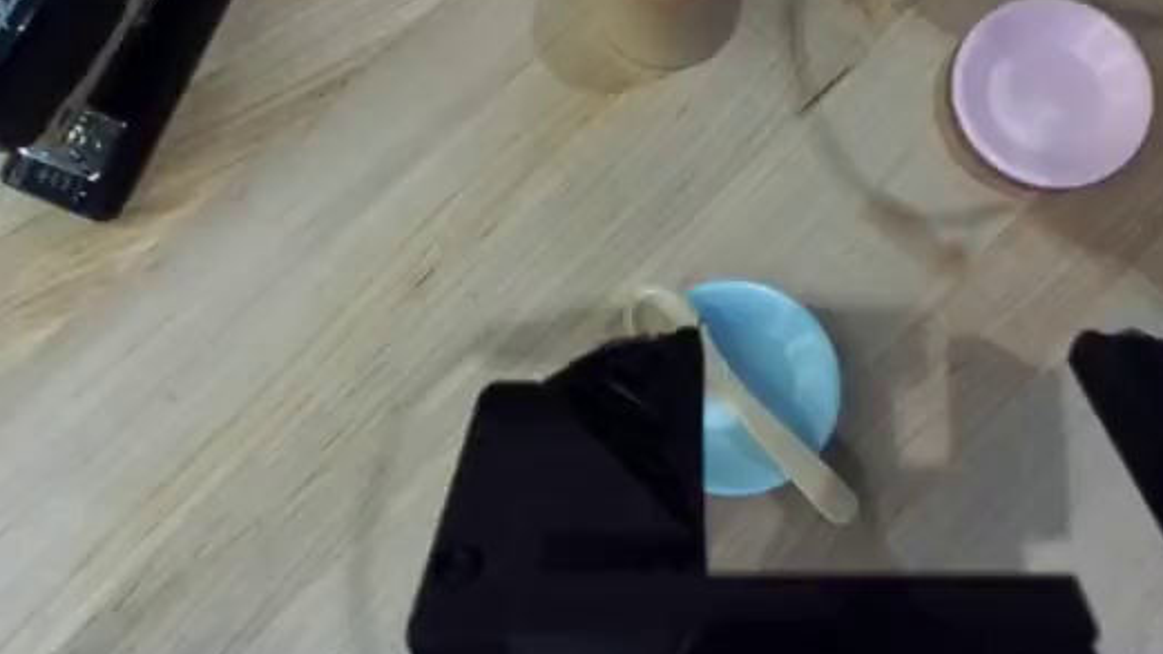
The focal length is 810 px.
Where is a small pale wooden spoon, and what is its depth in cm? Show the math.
Location: (659, 311)
Edge pixels: (635, 295), (859, 507)
Apparent size = sqrt((859 - 635)^2 + (507 - 295)^2) = 308 px
True size ≈ 10.9 cm
Depth = focal length * true size / apparent size = 810 * 10.9 / 308 = 28.7 cm
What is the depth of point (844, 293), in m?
0.317
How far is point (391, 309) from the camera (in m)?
0.312
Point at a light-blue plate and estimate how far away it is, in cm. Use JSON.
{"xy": [769, 335], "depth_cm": 30.6}
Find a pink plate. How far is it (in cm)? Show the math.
Location: (1052, 83)
Edge pixels: (952, 93), (1152, 93)
Apparent size = 1152 - 952 = 200 px
True size ≈ 7.9 cm
Depth = focal length * true size / apparent size = 810 * 7.9 / 200 = 32.0 cm
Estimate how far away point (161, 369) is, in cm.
30.5
